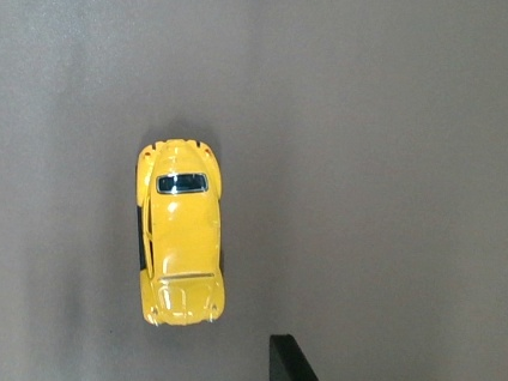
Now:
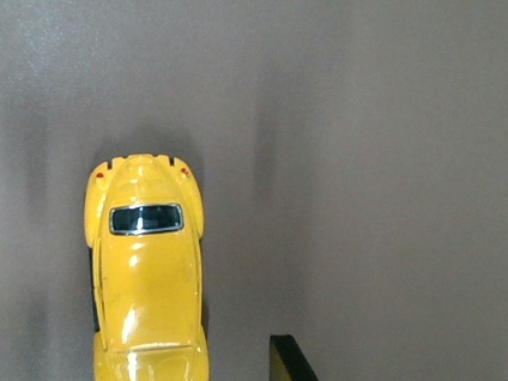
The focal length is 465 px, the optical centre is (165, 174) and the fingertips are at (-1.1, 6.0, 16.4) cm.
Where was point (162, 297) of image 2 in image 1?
[192, 238]
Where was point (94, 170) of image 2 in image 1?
[142, 150]
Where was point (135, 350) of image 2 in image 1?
[173, 277]
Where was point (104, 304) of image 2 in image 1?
[152, 243]
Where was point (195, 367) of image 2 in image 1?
[215, 293]
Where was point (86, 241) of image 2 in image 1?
[137, 202]
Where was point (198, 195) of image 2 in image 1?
[217, 169]
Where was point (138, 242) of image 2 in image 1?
[176, 199]
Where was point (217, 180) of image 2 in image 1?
[230, 158]
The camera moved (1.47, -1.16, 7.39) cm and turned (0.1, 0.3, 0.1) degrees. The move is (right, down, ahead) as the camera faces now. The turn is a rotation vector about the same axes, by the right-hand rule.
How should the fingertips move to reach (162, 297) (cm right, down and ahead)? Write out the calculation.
Match in image 1: (192, 238)
Lens distortion: small
Without the rotation = (192, 238) rotated by (-0.1, -0.3, -0.1) degrees = (190, 239)
Disparity in y = 239 - 297 = -58 px
Pixels from centre = 239 - 174 = 65 px
Depth = (focal length * move down - pixels from centre * move ahead) / disparity = (465 * (-1.16) - 65 * 7.39) / (-58) = (-539.4 - 480.35) / (-58) = -1019.75 / (-58) = 17.6 cm
Right of the camera = (x - centre x) * depth / focal length = (162 - 165) * 17.6 / 465 = -0.1 cm
Down from the camera = (y - centre y) * depth / focal length = (297 - 174) * 17.6 / 465 = 4.7 cm
Offset = (right, down, depth) - fingertips = (-0.1, 4.7, 17.6) - (-1.1, 6.0, 16.4) = (1.0, -1.3, 1.2) cm
Would the fingertips close on that exact spot? maybe
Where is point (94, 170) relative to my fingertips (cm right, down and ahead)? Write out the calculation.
Match in image 1: (142, 150)
Lens distortion: small
Without the rotation = (142, 150) rotated by (-0.1, -0.3, -0.1) degrees = (140, 151)
Disparity in x = 140 - 94 = 46 px
Pixels from centre = 140 - 165 = -25 px
Depth = (focal length * move right - pixels from centre * move ahead) / disparity = (465 * 1.47 - (-25) * 7.39) / 46 = (683.55 - (-184.75)) / 46 = 868.3 / 46 = 18.9 cm
Right of the camera = (x - centre x) * depth / focal length = (94 - 165) * 18.9 / 465 = -2.9 cm
Down from the camera = (y - centre y) * depth / focal length = (170 - 174) * 18.9 / 465 = -0.2 cm
Offset = (right, down, depth) - fingertips = (-2.9, -0.2, 18.9) - (-1.1, 6.0, 16.4) = (-1.8, -6.2, 2.5) cm
Would the fingertips close on that exact spot? no
